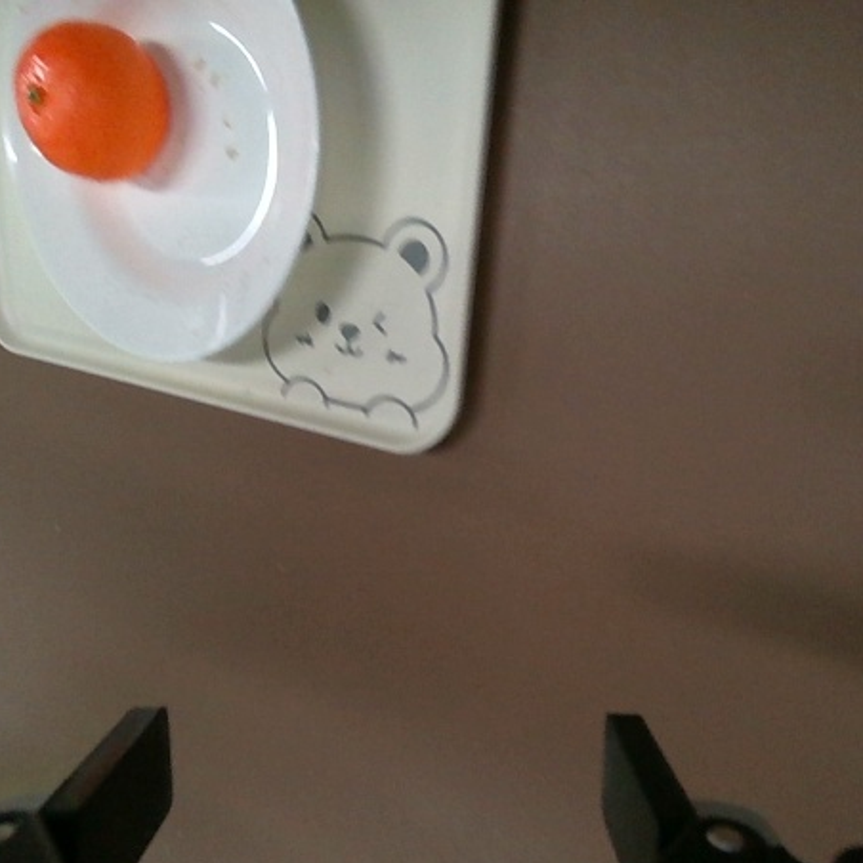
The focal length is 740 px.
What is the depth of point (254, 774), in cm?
50.9
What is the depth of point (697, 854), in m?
0.101
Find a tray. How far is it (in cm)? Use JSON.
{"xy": [354, 357], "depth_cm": 38.3}
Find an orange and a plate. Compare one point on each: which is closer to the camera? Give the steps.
Orange: at (90, 86), depth: about 35.9 cm
Plate: at (172, 258), depth: about 42.9 cm
Depths: 35.9 < 42.9
Answer: orange
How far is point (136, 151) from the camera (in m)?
0.387
